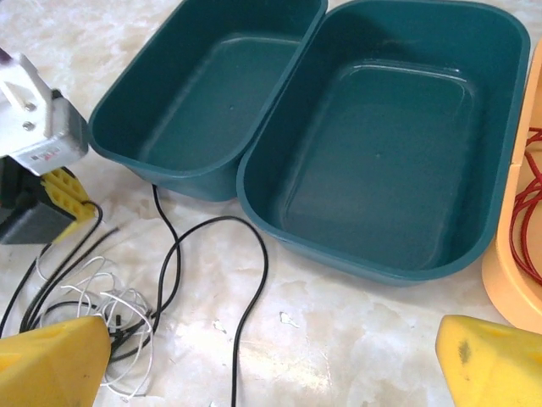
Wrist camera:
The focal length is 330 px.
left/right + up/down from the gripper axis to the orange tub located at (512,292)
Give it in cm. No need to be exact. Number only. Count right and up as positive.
13, -4
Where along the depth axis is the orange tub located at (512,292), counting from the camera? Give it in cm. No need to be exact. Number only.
18
